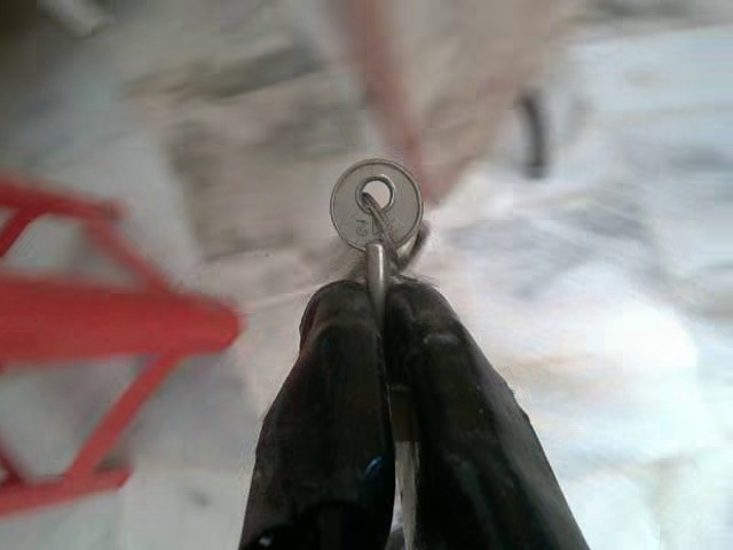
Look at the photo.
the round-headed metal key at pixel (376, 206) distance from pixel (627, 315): 65.1 centimetres.
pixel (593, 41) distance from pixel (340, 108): 46.5 centimetres.
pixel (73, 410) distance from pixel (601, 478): 84.4 centimetres.
